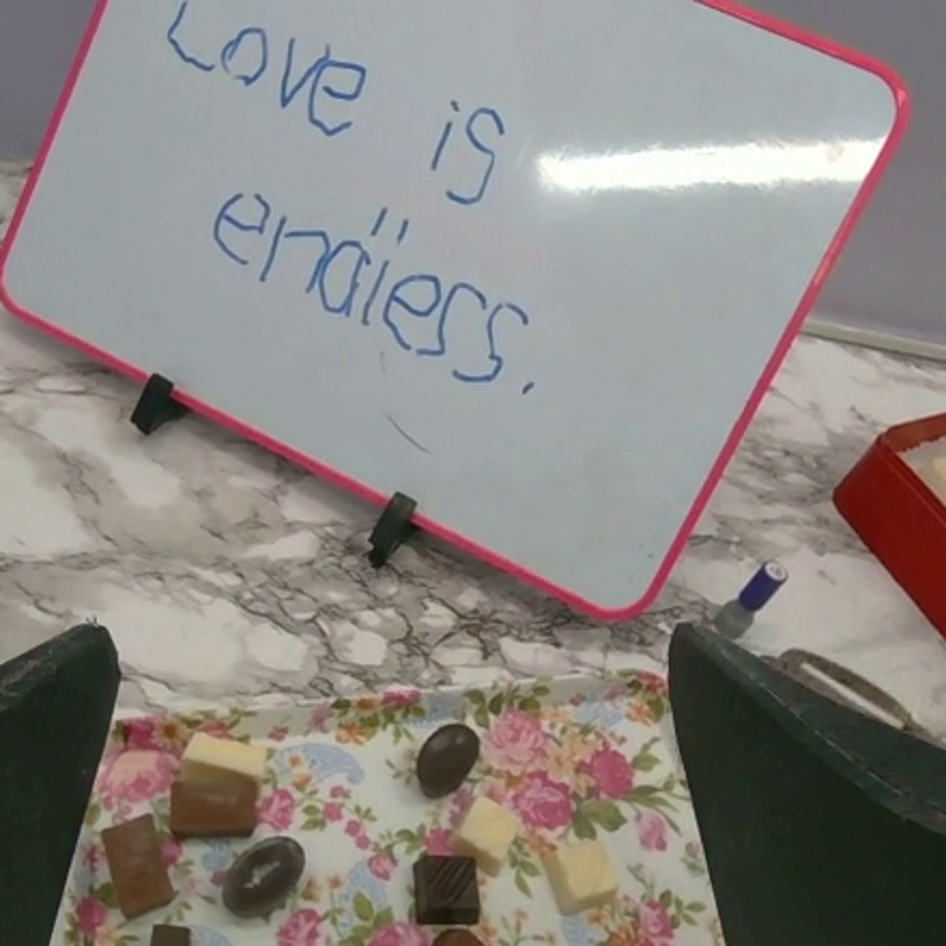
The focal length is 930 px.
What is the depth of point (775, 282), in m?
0.452
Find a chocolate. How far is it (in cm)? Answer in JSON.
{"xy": [263, 871], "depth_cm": 37.3}
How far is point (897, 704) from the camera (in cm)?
52.5
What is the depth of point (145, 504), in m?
0.502
